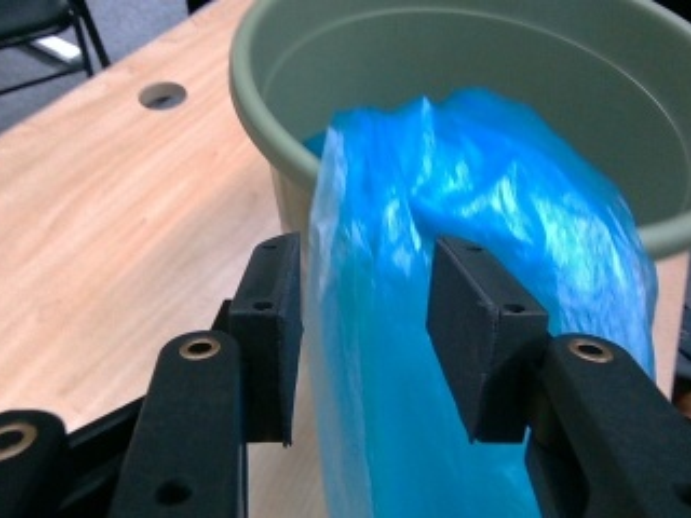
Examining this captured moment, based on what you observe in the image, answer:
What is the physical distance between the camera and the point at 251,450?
284mm

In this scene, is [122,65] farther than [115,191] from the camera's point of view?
Yes

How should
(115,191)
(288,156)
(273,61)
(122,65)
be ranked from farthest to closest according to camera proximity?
1. (122,65)
2. (115,191)
3. (273,61)
4. (288,156)

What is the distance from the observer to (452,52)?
28.9 cm

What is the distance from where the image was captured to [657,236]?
15.6 cm

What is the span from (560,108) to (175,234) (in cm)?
29.0

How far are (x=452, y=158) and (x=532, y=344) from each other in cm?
10.1

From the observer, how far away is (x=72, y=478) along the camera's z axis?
5.9cm

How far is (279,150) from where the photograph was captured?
16.4 cm

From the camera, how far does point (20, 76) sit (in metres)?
1.453

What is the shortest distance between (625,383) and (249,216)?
0.356 m

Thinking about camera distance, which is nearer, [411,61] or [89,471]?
[89,471]

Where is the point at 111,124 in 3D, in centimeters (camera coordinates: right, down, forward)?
(-23.3, -13.4, 45.4)

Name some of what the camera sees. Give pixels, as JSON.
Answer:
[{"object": "blue bag", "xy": [389, 301]}]

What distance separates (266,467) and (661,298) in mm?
326

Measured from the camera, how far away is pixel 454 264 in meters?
0.093

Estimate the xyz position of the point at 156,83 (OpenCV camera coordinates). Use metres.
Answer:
(-0.207, -0.192, 0.501)

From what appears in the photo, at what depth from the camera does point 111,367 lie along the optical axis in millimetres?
307
